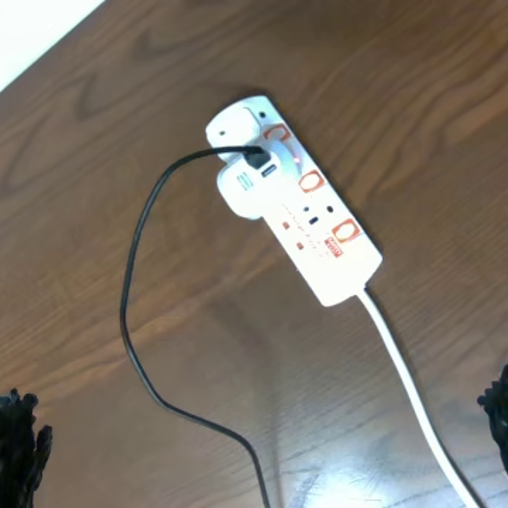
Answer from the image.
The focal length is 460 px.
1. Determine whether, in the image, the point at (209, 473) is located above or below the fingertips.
In the image, the point at (209, 473) is below the fingertips.
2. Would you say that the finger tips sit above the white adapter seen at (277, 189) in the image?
No.
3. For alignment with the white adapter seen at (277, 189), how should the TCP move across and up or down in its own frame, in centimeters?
Shift 2.3 centimeters to the right and 4.1 centimeters down.
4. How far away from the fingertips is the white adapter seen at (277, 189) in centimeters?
Looks like 30.2 centimeters.
